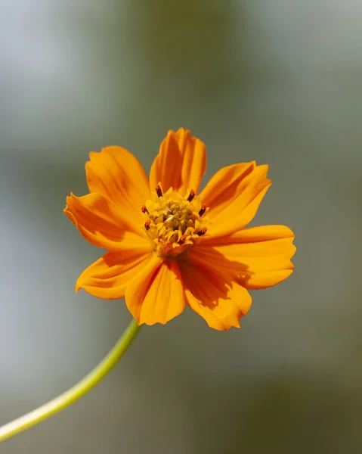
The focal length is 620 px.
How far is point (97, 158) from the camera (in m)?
0.133
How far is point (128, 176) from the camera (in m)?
0.137
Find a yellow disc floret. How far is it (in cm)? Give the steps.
Position in the image: (174, 221)
Endpoints: (169, 188), (180, 253)
Size in the image = sqrt((180 - 169)**2 + (253 - 188)**2) = 66 px
Actual size ~ 1.4 cm
Depth = focal length * actual size / size in the image = 620 * 1.4 / 66 = 13.2 cm
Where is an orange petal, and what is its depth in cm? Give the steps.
Position in the image: (252, 255)
Endpoints: (197, 254), (292, 256)
Size in the image = sqrt((292 - 197)**2 + (256 - 254)**2) = 95 px
Actual size ~ 2.1 cm
Depth = focal length * actual size / size in the image = 620 * 2.1 / 95 = 13.7 cm
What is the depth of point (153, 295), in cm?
12.4
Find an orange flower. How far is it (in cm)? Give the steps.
Position in the image: (177, 234)
Endpoints: (71, 196), (289, 273)
Size in the image = sqrt((289 - 71)**2 + (273 - 196)**2) = 231 px
Actual size ~ 5.0 cm
Depth = focal length * actual size / size in the image = 620 * 5.0 / 231 = 13.4 cm
